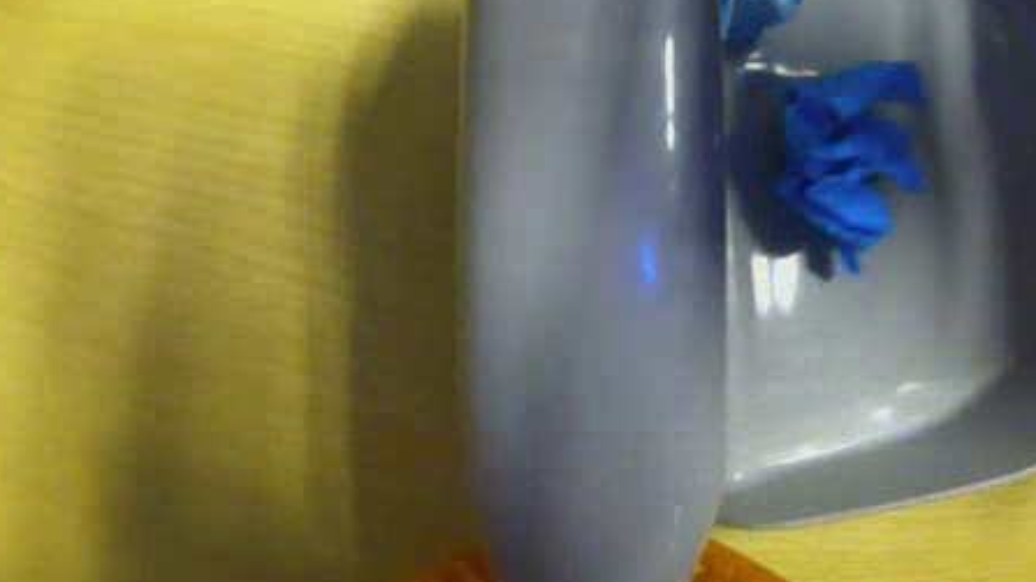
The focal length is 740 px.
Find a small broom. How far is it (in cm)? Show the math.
Location: (594, 191)
Edge pixels: (469, 395), (721, 395)
Size in pixels = 721 − 469 = 252 px
Real size ≈ 3.3 cm
Distance = focal length × real size / size in pixels = 740 × 3.3 / 252 = 9.7 cm
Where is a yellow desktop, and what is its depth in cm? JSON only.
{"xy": [42, 286], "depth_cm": 15.7}
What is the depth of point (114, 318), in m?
0.16
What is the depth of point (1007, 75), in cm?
19.9
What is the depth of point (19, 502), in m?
0.14
